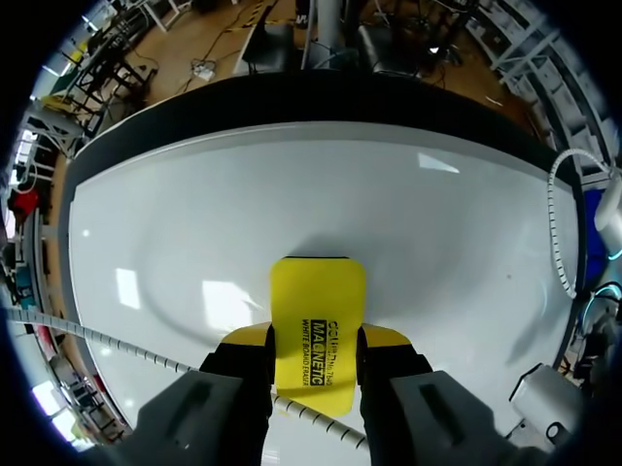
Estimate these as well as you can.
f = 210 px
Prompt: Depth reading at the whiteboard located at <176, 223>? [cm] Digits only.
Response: 13.2

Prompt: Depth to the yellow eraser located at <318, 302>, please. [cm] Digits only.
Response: 9.4

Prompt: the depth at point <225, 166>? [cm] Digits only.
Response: 13.2

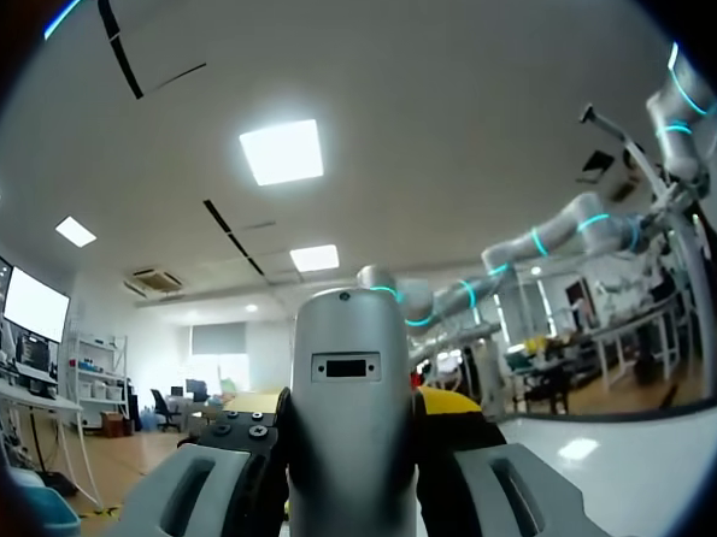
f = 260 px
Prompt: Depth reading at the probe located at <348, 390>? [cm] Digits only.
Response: 8.0

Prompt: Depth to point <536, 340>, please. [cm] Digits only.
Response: 362.1

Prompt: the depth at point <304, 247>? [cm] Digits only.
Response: 319.5

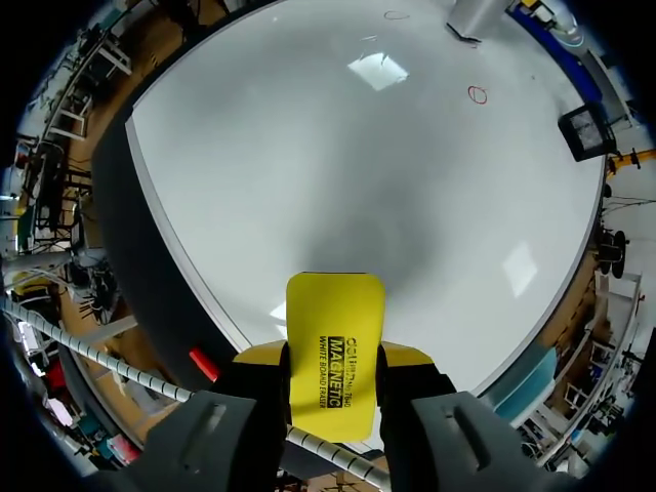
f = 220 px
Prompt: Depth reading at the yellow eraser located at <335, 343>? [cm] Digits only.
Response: 9.3

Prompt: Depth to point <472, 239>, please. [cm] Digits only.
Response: 15.9

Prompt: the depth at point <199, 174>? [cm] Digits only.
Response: 16.2

